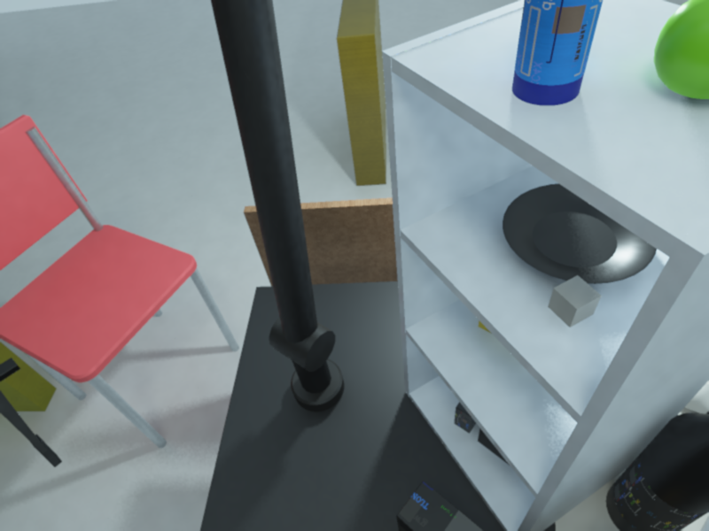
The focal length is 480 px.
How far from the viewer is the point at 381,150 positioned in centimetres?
208.7

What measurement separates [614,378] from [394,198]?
0.281m

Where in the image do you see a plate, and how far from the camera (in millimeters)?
(572, 237), 506 millimeters

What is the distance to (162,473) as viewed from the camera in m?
1.432

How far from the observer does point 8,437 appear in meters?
1.568

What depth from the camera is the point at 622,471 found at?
73.0 cm

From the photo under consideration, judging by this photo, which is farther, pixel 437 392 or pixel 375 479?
pixel 437 392

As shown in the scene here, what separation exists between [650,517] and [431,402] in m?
0.341

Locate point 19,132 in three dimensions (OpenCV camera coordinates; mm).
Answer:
(-860, -343, 1228)

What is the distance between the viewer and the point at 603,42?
37.6cm

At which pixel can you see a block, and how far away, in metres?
(573, 301), 0.423 metres

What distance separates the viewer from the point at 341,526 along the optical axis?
0.730 meters

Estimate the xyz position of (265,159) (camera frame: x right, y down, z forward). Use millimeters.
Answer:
(-96, -114, 515)

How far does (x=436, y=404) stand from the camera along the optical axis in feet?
2.710

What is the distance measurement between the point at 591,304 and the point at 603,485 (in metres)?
0.452

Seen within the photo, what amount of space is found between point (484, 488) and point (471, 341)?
243mm

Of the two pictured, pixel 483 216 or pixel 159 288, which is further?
pixel 159 288

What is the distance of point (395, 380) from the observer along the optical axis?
2.898 ft

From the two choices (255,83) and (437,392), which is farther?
(437,392)
